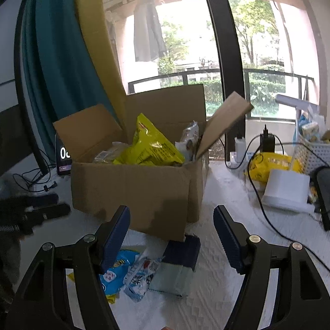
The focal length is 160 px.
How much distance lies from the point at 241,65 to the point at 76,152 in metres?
0.52

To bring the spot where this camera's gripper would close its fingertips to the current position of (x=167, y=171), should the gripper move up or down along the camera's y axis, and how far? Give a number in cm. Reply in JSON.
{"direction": "up", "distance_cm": 2.7}

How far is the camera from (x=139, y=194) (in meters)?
0.24

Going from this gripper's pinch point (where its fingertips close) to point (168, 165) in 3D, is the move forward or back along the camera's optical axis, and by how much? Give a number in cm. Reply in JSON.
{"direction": "forward", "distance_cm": 12.3}

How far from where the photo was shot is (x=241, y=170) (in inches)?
15.60

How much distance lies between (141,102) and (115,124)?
110 mm

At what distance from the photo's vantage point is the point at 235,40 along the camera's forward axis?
0.32 metres

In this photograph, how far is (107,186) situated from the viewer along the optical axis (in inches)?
10.51

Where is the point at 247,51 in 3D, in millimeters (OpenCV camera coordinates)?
(952, -1351, 1293)

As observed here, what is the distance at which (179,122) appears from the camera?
434 millimetres

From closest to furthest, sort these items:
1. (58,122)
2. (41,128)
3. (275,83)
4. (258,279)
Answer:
(258,279)
(58,122)
(41,128)
(275,83)

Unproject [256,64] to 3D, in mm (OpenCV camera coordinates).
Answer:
(1081, -1222, 1344)

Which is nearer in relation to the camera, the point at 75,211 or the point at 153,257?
the point at 153,257

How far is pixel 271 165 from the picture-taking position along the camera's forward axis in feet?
0.93

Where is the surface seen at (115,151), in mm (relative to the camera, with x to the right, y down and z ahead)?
(-125, -36, 382)

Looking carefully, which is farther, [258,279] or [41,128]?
[41,128]

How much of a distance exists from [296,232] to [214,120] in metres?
0.28

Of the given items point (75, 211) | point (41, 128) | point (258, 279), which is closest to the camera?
point (258, 279)

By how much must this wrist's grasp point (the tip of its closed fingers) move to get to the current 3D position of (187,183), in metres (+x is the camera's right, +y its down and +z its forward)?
(0.025, -0.011, 0.088)

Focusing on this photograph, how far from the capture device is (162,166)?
0.759ft

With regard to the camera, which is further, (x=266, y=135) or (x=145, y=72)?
(x=145, y=72)

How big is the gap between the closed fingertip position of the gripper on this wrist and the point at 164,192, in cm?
10.0

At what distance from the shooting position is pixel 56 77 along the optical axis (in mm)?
431

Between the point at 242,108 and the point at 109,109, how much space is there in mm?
431

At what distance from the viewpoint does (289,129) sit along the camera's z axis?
149.5cm

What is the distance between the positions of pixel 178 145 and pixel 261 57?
6.461 feet

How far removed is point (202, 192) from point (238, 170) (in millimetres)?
156
